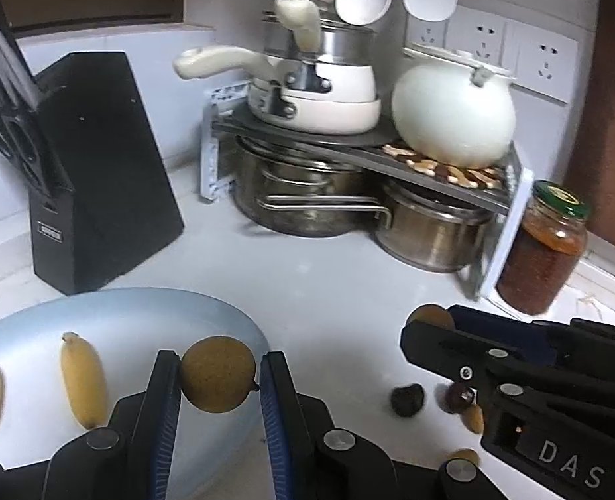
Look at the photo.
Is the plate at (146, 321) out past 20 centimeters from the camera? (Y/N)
Y

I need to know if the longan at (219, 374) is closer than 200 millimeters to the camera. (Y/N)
Y

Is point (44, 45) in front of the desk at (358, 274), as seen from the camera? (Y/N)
Y

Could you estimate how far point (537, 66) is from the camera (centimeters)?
Point (537, 66) sits about 45.9 centimeters away.

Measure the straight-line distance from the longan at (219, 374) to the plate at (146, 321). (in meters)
Looks like 0.267 meters.

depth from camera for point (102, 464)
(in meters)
The depth is 0.059 meters.

